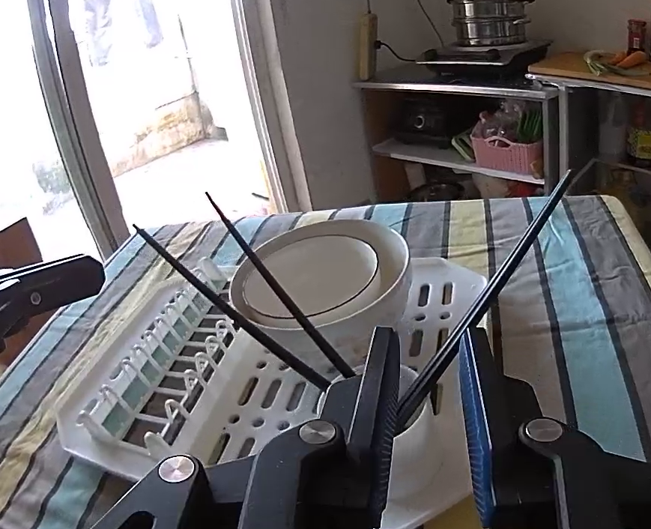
Any idea how far the spot at [625, 384] is from the spot at [601, 113] in mm? Answer in JSON. Answer: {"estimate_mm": 1258}
Along the viewing direction, how far away is the spot at [601, 113] in mm? Answer in JSON. Answer: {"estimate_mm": 1212}
What distance is the spot at [283, 172] from the camera at in mm? Answer in JSON. Answer: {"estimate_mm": 1588}
Identify the one closer to the camera: the spot at [625, 384] or the spot at [529, 351]. Answer in JSON. Answer: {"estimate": "spot at [625, 384]"}
How far off is the spot at [422, 336] from whoever took this picture in mm? Answer in JSON. Answer: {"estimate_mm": 390}
Which sits in front relative to the camera, the spot at [257, 299] or the spot at [126, 62]? Answer in JSON. Answer: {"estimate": "spot at [257, 299]"}
